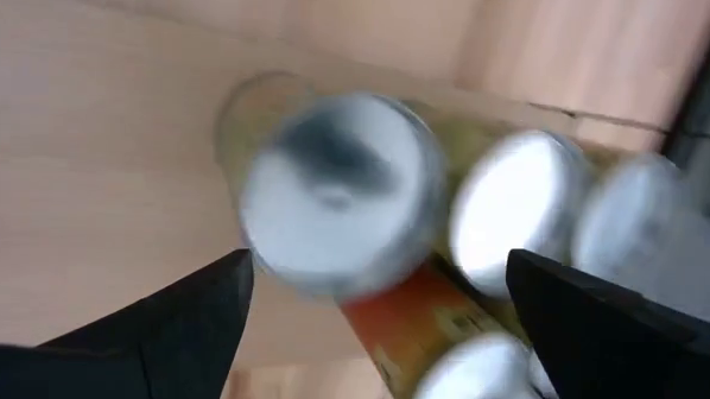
Input: Range to the spot at pixel (456, 230)?
Output: 5.7 inches.
Input: Range to the spot at pixel (95, 309)?
Output: 7.6 inches.
Input: Range to the spot at pixel (603, 285)?
Output: 3.2 inches.
Input: Range to the spot at pixel (600, 27)?
Output: 12.7 inches.
